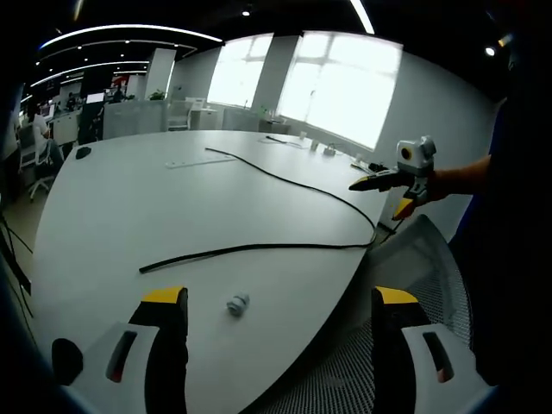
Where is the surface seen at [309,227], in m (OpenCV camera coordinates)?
(0.070, 0.044, 0.426)

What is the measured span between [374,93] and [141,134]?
263.1 centimetres

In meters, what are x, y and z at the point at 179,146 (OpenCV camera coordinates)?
(-0.455, -0.286, 0.713)

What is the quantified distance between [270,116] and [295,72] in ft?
3.072

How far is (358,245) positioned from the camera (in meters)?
0.405

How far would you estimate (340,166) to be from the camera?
1.222 metres

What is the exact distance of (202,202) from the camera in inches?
15.53

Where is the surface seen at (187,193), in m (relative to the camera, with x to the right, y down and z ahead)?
(-0.225, -0.037, 0.408)

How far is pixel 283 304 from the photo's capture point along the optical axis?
235 mm

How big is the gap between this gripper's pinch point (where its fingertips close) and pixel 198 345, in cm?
14.0

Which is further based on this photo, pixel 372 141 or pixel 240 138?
pixel 372 141

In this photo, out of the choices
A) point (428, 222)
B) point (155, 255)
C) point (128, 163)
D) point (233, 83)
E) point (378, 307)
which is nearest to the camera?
point (378, 307)

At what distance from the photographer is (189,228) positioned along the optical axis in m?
0.310

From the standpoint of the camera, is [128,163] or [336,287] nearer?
[336,287]

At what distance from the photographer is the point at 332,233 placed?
0.431 m

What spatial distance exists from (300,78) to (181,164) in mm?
2914

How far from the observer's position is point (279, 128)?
2.752 meters

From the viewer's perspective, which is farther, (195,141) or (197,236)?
(195,141)

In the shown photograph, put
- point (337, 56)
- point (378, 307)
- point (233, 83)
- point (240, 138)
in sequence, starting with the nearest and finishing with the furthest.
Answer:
point (378, 307) < point (240, 138) < point (337, 56) < point (233, 83)

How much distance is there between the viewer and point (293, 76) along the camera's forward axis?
2.566 m

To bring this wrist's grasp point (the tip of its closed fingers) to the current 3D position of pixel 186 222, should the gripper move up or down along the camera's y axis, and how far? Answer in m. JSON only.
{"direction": "up", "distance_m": 0.031}

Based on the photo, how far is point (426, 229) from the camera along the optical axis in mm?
260

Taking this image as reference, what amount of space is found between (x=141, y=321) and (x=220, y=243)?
9.87 inches

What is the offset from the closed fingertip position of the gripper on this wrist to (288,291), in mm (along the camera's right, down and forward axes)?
(10, 67, 141)

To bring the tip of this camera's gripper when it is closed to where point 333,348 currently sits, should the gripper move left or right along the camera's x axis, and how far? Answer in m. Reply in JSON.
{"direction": "right", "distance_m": 0.068}

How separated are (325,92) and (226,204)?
8.938ft

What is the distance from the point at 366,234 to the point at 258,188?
1.116 ft
